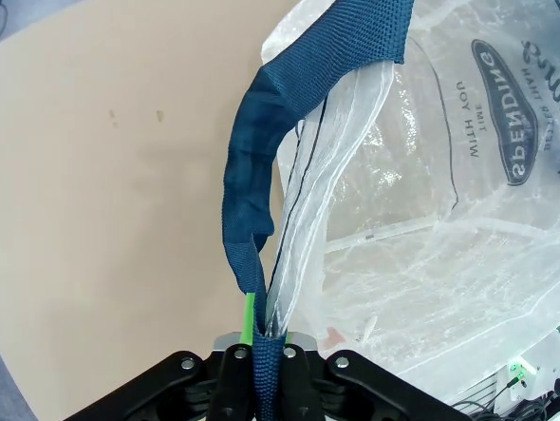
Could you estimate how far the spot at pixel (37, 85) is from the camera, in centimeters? 34.9 centimeters
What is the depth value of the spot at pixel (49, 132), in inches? 14.2 inches
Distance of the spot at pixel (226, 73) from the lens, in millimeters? 381 millimeters
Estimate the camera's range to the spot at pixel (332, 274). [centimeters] 41.9 centimeters
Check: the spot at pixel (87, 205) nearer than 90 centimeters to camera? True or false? True
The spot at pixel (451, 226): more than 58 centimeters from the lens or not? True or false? False
